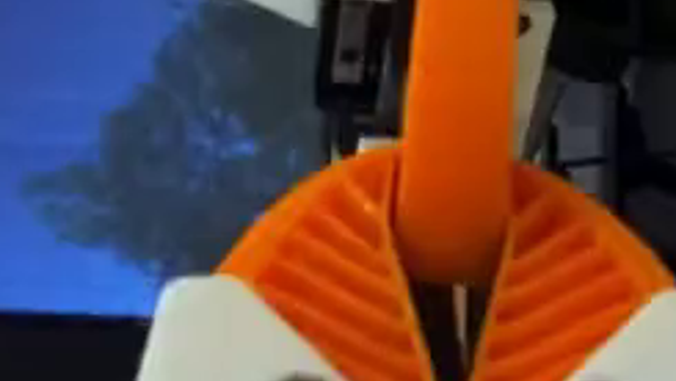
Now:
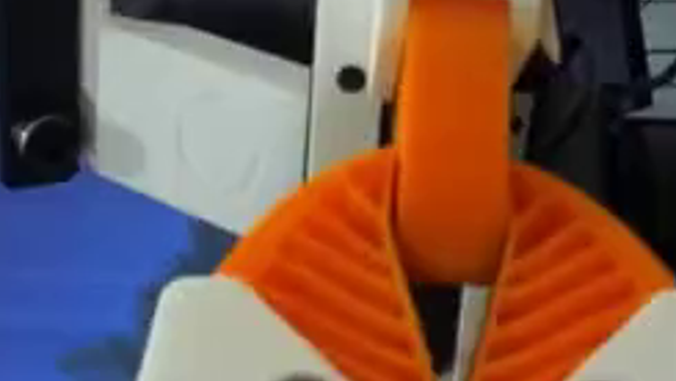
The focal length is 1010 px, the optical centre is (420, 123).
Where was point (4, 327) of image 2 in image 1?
out of view
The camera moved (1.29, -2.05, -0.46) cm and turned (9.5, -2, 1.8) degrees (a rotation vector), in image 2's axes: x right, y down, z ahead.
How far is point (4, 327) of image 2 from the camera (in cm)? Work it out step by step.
In image 1: out of view, so can't triangulate
Depth ≈ 247.6 cm
